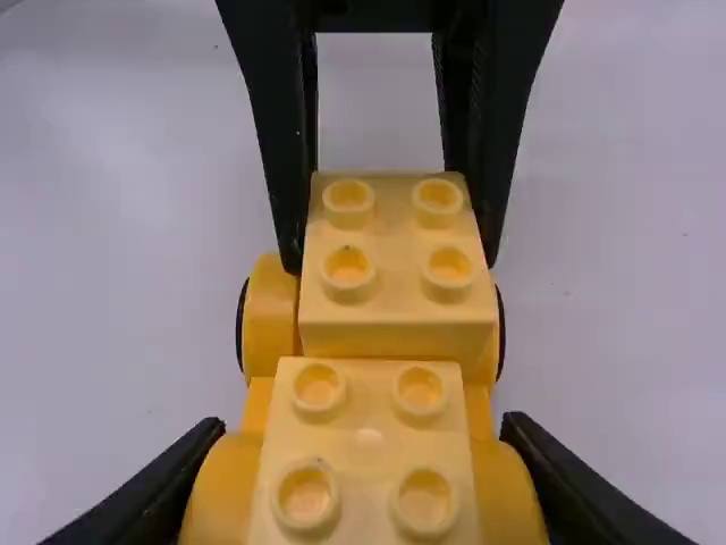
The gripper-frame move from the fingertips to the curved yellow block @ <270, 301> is two centimetres to the left, three centimetres up and one centimetre forward.
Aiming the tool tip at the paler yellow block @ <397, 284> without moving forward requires one centimetre to the right and four centimetres up.
